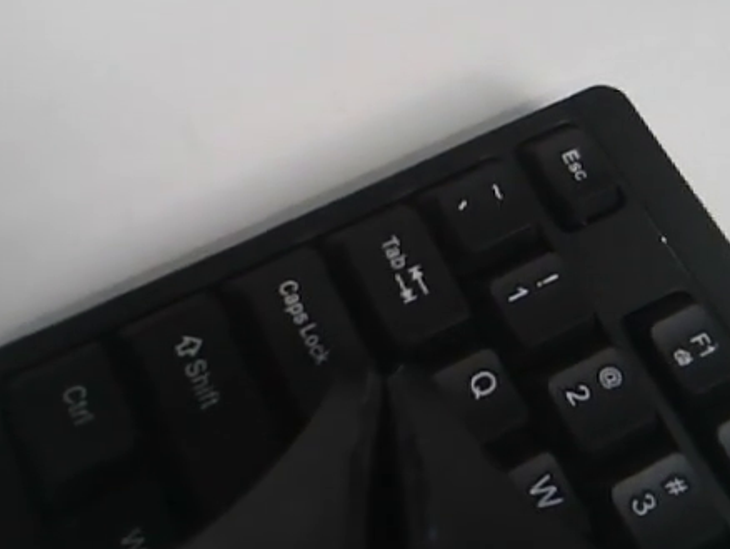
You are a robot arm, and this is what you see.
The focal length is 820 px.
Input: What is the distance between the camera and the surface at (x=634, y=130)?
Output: Depth: 156 mm.
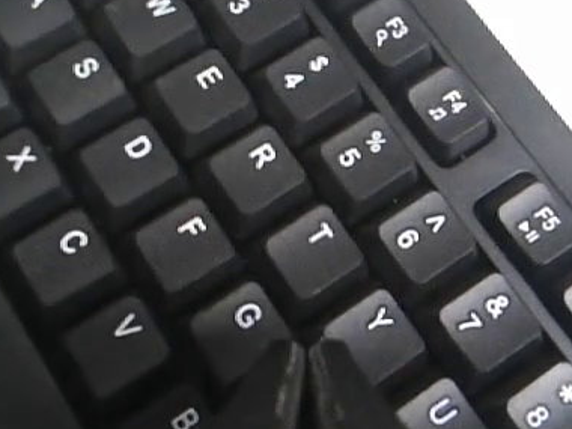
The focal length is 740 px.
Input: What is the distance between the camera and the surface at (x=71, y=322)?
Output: Depth: 131 mm.
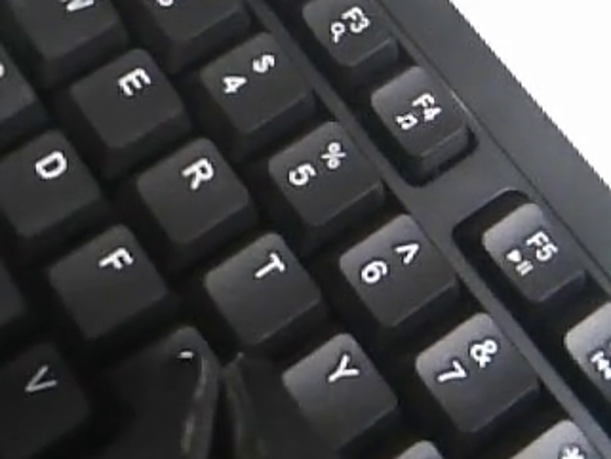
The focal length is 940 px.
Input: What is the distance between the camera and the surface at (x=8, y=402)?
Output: Depth: 133 mm.
